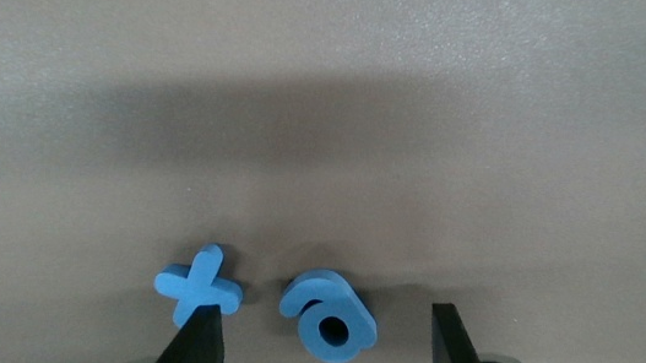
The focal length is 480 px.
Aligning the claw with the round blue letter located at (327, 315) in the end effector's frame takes 1 millimeter to the right and 3 millimeters up.
